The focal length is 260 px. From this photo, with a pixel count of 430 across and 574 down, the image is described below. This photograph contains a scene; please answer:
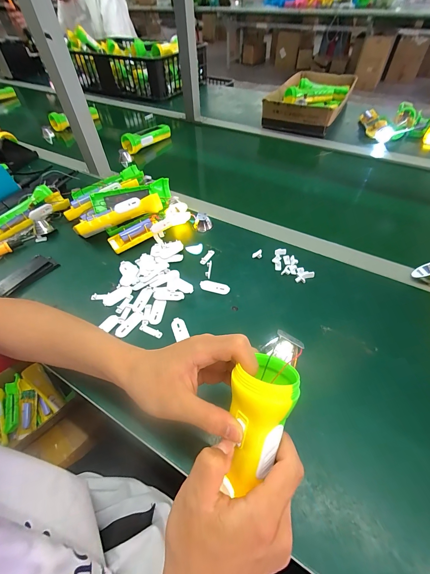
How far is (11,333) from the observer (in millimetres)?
302

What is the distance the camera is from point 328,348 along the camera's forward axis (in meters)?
0.367

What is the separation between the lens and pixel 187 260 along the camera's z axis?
18.95 inches

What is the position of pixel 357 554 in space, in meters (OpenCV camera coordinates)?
(0.130, 0.246, 0.238)

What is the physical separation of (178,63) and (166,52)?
0.223ft

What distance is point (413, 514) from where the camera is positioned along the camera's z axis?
25.6cm

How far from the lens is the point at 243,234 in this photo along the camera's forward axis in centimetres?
51.9

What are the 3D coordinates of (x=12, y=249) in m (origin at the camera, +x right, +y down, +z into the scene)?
(-0.400, -0.075, 0.511)

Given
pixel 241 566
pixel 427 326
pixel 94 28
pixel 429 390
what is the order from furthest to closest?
pixel 94 28 → pixel 427 326 → pixel 429 390 → pixel 241 566

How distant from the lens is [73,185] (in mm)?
617

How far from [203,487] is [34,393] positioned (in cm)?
81.8

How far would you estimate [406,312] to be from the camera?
0.386 m

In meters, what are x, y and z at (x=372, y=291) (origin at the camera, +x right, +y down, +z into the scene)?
(0.253, 0.008, 0.415)

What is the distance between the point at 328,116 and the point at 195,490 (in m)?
0.945

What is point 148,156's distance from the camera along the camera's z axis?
33.13 inches

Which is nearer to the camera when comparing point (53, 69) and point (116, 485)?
point (116, 485)

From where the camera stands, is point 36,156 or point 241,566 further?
point 36,156

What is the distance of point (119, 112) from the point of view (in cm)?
117.9

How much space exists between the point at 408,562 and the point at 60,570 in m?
0.305

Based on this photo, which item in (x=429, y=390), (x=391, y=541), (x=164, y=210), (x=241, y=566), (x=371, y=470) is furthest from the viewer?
(x=164, y=210)

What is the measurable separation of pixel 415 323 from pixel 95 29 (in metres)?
2.079

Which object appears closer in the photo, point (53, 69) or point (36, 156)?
point (53, 69)

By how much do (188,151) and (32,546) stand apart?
2.914 ft
